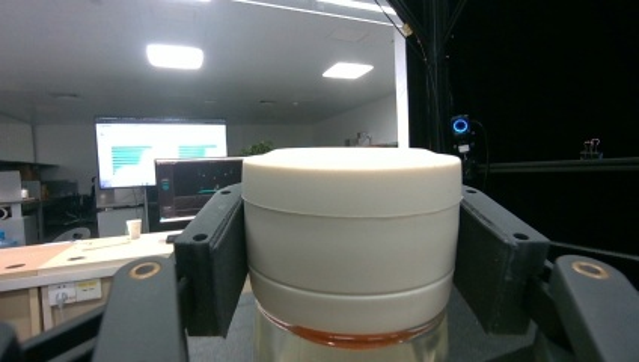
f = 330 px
| pixel (x=160, y=30) ↔ pixel (x=469, y=248) distance (centimetres) | 374 |
| nearest to cam (the cream lid seen at (x=351, y=227)|pixel (x=33, y=85)) | cream lid seen at (x=351, y=227) |
| nearer item, pixel (x=44, y=196) vs pixel (x=160, y=30) | pixel (x=160, y=30) |
| nearer item, pixel (x=186, y=53) vs pixel (x=508, y=248) | pixel (x=508, y=248) |
| viewer distance to pixel (x=469, y=248) (centimetres) | 8 |
| pixel (x=391, y=240) z distance from camera (centimetres) | 6 |
